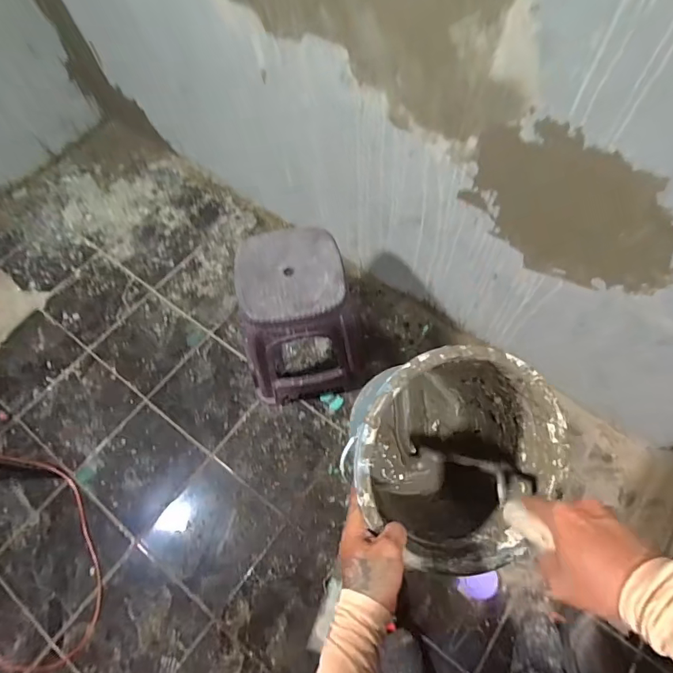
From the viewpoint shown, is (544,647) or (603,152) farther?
(544,647)

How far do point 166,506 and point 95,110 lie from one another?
5.509ft

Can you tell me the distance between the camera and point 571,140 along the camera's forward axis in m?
0.81

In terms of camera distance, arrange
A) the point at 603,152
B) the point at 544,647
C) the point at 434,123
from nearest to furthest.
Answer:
the point at 603,152 → the point at 434,123 → the point at 544,647

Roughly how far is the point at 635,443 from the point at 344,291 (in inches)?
40.05

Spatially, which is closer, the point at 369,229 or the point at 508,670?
the point at 508,670

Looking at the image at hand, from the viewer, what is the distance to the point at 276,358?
156.5 cm

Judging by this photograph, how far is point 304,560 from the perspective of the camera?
128.5 centimetres

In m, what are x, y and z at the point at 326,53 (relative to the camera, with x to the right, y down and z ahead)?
(-0.022, -0.639, 1.010)

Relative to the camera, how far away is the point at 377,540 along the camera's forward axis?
45.3 centimetres

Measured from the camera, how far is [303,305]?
3.620ft

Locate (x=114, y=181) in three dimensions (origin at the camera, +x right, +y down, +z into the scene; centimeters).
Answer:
(-95.7, -66.8, 192.9)

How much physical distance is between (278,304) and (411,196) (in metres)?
0.47

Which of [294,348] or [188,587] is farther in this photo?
[294,348]

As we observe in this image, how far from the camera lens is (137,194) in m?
1.92

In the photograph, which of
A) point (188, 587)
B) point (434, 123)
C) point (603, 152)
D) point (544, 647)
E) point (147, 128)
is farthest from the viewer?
point (147, 128)

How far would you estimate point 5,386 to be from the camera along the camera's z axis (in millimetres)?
1556

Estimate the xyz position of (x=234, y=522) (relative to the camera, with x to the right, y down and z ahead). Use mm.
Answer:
(-305, 557, 1334)

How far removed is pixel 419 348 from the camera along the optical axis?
1.56 m

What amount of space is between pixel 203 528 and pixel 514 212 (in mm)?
1205

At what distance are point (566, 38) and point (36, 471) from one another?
168.9 cm

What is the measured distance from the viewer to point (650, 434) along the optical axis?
4.328 feet

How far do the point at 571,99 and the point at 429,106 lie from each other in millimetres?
287
